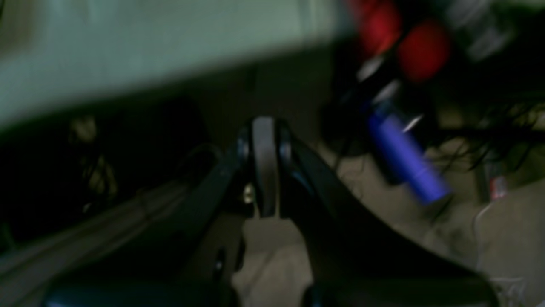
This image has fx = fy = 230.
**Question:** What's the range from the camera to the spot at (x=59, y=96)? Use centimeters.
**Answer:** about 12.6cm

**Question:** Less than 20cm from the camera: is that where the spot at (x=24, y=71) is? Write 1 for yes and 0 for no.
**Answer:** 1

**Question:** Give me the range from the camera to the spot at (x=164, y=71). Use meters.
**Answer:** about 0.125m

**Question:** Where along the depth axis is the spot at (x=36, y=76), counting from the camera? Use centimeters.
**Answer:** about 12.3cm

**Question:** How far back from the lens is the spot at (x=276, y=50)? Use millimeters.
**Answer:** about 129mm

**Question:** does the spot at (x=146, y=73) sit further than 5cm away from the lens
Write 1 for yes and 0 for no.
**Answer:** 1

